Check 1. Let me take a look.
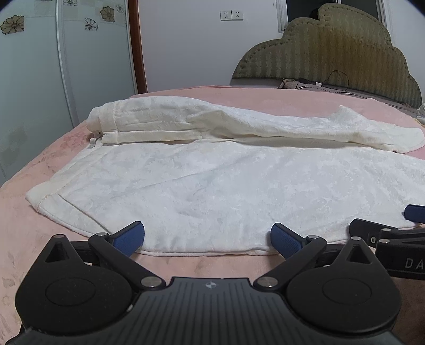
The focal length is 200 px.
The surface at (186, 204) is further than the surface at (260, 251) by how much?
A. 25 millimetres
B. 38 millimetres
B. 38 millimetres
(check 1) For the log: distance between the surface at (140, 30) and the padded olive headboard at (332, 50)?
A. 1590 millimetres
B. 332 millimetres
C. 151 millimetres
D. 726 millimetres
A. 1590 millimetres
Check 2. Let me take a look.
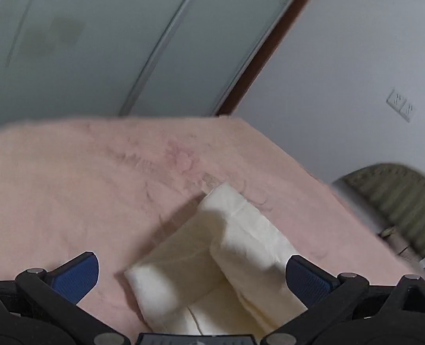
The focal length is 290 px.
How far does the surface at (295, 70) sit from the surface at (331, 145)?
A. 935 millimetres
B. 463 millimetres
B. 463 millimetres
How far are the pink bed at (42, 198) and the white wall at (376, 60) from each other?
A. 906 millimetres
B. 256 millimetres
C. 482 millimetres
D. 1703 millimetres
D. 1703 millimetres
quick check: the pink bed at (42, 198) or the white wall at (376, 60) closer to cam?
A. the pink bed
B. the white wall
A. the pink bed
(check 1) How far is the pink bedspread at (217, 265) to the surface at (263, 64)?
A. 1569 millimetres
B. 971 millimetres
A. 1569 millimetres
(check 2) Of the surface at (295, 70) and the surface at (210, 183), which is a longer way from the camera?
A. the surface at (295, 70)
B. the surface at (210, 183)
A. the surface at (295, 70)
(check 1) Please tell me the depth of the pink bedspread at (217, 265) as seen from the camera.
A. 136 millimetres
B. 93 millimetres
A. 136 millimetres
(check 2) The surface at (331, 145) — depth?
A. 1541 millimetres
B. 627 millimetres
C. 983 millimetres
A. 1541 millimetres
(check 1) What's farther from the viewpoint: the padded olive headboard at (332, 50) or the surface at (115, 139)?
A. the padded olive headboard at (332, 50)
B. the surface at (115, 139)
A. the padded olive headboard at (332, 50)
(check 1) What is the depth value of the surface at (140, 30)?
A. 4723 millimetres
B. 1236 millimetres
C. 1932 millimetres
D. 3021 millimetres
B. 1236 millimetres
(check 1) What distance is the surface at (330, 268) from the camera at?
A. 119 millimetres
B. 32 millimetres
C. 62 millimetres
C. 62 millimetres
